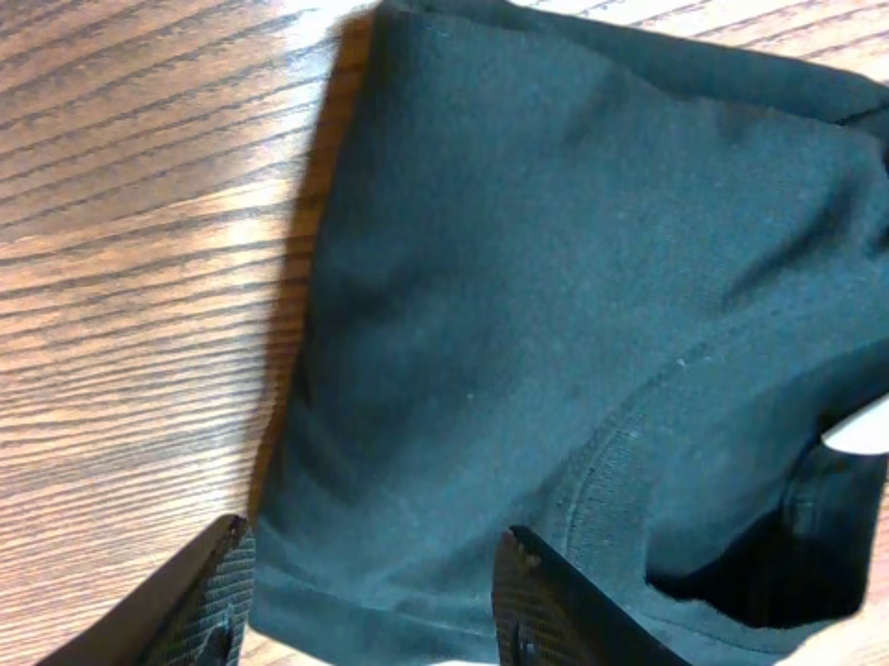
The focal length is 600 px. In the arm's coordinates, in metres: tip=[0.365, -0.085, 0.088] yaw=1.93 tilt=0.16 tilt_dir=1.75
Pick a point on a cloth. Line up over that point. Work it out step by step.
Cloth: pixel (641, 259)
Where the gripper would land: (330, 329)
Error right in the picture ≈ 0.081 m
Error up in the picture ≈ 0.019 m
Picture right, in the arm's axes = (cos(yaw), sin(yaw)) = (cos(1.93), sin(1.93)) = (-0.352, 0.936)
Picture up, in the arm's axes = (-sin(yaw), cos(yaw)) = (-0.936, -0.352)
Move = error right × picture right + error up × picture up = 0.081 × (-0.352, 0.936) + 0.019 × (-0.936, -0.352) = (-0.046, 0.069) m
Target = tip + move = (0.365, -0.085) + (-0.046, 0.069) = (0.319, -0.016) m
Length of the move = √((-0.046)² + 0.069²) = 0.083 m
Lined up already (within 0.02 m)? 0.083 ≥ 0.02, so no
